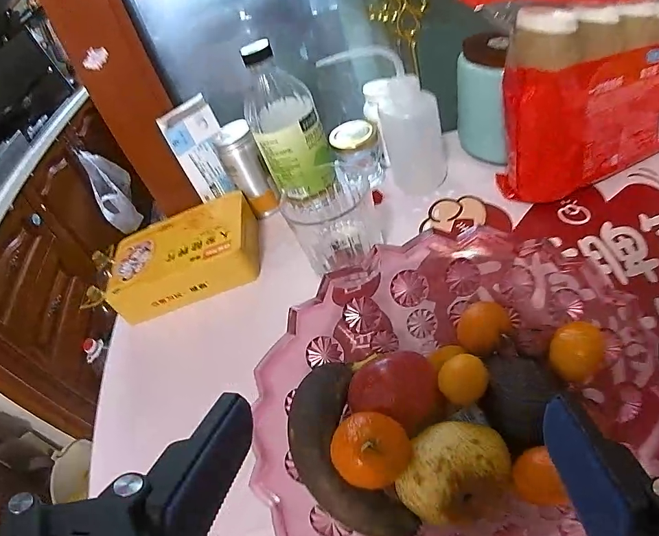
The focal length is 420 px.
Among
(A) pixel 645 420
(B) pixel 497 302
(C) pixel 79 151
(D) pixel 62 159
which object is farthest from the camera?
(C) pixel 79 151

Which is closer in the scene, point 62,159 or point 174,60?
point 174,60

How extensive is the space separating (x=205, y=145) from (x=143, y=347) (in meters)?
0.25

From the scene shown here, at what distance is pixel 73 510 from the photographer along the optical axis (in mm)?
68

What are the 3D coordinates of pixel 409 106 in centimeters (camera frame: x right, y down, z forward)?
(7.5, -16.0, 39.1)

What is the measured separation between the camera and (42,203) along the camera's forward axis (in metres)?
1.21

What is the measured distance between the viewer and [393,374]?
25.9 centimetres

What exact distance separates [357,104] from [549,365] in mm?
400

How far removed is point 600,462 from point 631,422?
0.18 m

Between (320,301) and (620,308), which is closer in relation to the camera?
(620,308)

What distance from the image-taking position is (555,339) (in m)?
0.24

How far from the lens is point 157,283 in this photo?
428mm

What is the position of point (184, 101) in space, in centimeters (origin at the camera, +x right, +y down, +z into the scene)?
(-19.0, -21.0, 48.7)

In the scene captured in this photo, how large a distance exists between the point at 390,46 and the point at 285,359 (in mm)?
398

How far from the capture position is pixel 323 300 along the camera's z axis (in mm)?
319

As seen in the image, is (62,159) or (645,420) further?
(62,159)

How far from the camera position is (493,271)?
1.001 ft

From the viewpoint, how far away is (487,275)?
1.010ft

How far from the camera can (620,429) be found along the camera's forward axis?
204 mm

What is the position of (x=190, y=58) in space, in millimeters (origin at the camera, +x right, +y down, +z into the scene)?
(-176, -252, 451)

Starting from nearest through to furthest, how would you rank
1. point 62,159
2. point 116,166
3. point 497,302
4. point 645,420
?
point 645,420, point 497,302, point 62,159, point 116,166

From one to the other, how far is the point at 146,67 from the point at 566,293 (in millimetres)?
492

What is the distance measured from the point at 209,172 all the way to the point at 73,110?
142.6 cm
